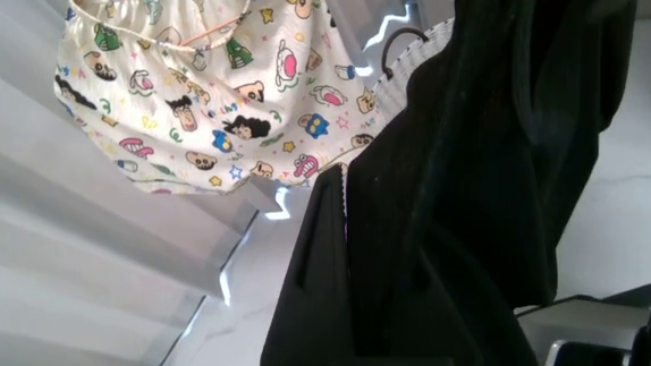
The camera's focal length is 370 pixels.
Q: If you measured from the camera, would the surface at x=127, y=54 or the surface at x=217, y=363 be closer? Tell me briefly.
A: It's the surface at x=127, y=54.
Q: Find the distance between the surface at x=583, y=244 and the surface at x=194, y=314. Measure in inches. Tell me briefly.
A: Roughly 51.9 inches in a straight line.
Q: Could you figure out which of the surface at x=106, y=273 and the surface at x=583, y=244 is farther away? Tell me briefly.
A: The surface at x=106, y=273 is deeper.
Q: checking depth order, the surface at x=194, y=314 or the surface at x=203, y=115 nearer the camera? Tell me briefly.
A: the surface at x=203, y=115
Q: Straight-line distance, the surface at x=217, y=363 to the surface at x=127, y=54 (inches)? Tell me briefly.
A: Around 44.3 inches.
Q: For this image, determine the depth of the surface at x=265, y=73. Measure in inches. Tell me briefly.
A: The camera is 20.7 inches from the surface at x=265, y=73.
